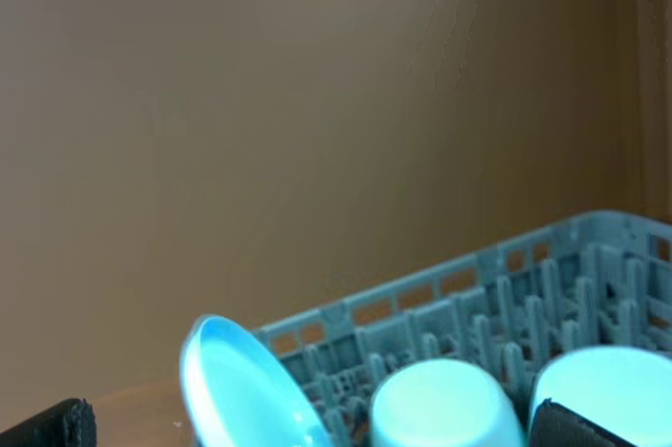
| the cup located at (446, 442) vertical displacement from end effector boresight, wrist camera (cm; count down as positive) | 17 |
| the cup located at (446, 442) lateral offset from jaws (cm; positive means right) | 9 |
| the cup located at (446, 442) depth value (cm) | 30 |
